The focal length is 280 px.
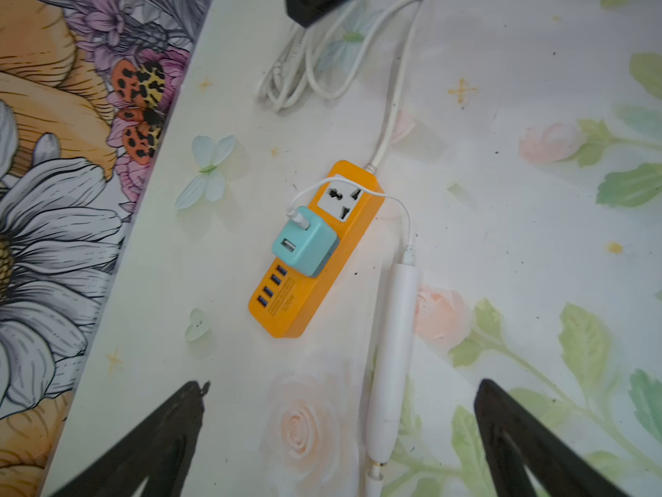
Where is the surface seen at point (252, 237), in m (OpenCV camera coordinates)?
(-0.090, -0.013, 0.327)

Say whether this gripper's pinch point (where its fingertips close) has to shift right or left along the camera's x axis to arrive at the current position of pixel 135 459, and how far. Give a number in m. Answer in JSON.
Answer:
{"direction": "left", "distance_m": 0.050}

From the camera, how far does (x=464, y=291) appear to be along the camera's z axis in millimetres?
222

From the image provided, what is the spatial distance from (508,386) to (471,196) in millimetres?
141

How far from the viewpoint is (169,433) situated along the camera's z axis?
81 mm

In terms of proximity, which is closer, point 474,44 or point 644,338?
point 644,338

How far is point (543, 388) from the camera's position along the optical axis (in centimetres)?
18.9

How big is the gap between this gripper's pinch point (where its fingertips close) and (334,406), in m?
0.17

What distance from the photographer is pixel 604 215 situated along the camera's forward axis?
19.5 cm

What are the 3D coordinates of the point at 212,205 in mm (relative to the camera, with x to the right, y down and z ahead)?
(-152, -53, 367)

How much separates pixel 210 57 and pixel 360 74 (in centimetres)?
28.1

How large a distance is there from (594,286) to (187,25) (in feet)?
2.21

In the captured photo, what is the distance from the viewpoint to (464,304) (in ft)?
0.72

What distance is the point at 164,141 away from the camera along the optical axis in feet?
1.45

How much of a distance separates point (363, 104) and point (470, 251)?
0.617 ft

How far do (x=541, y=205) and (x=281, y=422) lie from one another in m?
0.28

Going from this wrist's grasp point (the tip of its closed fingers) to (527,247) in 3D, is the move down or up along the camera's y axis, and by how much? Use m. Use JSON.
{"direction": "up", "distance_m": 0.048}

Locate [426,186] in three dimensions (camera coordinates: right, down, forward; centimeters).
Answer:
(8.9, -5.4, 25.4)

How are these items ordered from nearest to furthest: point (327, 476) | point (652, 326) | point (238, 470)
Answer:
point (652, 326) < point (327, 476) < point (238, 470)

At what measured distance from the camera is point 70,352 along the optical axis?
16.07 inches

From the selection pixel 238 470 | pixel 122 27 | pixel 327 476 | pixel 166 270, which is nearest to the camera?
pixel 327 476

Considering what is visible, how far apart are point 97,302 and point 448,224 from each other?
1.624ft

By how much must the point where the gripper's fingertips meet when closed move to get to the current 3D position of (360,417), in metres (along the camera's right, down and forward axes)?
(0.021, 0.083, 0.138)

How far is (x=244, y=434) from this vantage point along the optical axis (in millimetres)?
274

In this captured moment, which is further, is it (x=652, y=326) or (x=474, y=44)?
(x=474, y=44)

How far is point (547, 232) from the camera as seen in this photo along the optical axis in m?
0.21

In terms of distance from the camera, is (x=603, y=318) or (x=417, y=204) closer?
(x=603, y=318)
